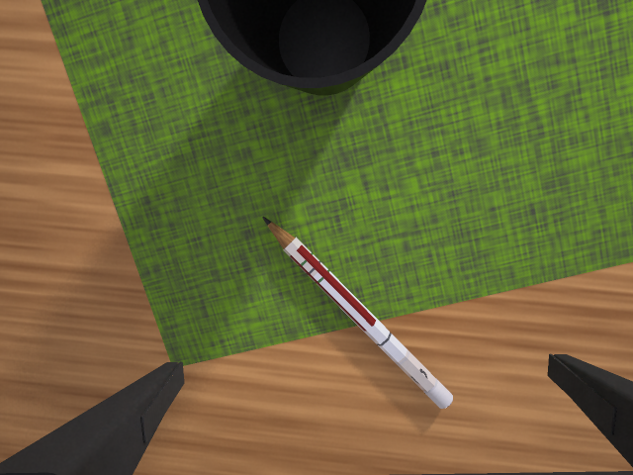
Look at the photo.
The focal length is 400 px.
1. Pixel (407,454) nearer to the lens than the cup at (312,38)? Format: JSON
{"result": false}
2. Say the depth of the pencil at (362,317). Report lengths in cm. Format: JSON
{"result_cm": 22.0}
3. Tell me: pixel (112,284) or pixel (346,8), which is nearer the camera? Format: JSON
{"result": "pixel (346,8)"}
